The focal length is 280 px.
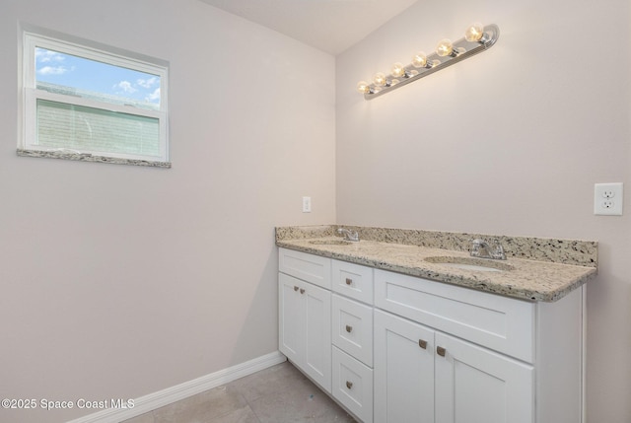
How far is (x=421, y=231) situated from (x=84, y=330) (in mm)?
1807

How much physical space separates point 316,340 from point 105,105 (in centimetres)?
167

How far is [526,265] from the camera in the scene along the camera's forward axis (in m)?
1.11

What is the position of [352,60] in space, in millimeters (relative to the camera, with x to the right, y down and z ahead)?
(276, -1126, 2105)

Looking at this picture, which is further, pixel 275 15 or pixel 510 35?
pixel 275 15

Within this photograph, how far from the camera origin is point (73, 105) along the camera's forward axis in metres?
1.38

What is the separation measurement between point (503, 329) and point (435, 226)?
2.71ft

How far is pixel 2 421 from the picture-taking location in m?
1.19

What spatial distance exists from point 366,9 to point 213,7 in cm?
92

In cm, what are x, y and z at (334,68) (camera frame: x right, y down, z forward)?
(15, -115, 226)

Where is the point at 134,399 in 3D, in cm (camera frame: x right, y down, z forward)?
(-94, 98, 146)

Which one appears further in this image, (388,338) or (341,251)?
(341,251)

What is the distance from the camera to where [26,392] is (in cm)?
124

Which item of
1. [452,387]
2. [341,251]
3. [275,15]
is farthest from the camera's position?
[275,15]

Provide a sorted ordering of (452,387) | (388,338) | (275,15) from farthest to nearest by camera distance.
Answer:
(275,15)
(388,338)
(452,387)

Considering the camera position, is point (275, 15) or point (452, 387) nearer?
point (452, 387)

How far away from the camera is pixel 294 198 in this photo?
2031mm

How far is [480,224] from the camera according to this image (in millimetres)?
1396

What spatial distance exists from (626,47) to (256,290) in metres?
2.03

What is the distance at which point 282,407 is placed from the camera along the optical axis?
1.51 meters

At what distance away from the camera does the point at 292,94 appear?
2.02 metres

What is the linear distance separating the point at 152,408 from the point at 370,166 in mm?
1915

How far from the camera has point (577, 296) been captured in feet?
3.34
